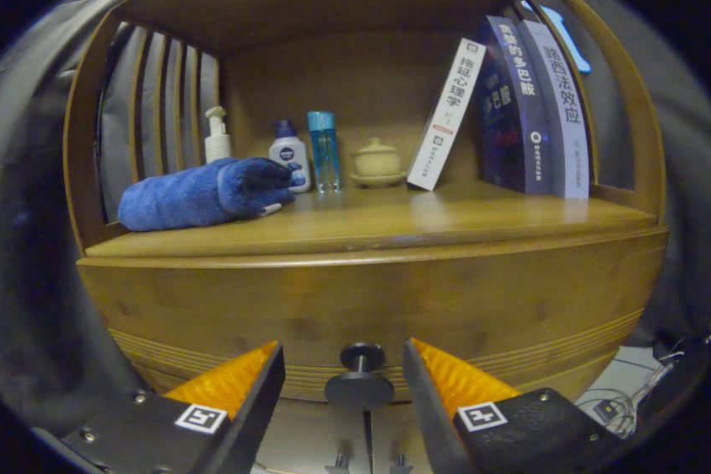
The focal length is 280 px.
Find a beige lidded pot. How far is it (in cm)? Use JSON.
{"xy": [377, 161], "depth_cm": 36.7}
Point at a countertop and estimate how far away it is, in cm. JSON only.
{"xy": [443, 218], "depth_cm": 17.0}
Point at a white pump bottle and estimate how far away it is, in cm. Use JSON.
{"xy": [216, 136], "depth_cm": 37.5}
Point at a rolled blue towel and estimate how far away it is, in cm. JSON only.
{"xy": [205, 193], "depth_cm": 20.6}
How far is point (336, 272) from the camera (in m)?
0.14
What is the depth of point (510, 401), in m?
0.07
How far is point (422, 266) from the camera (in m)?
0.14
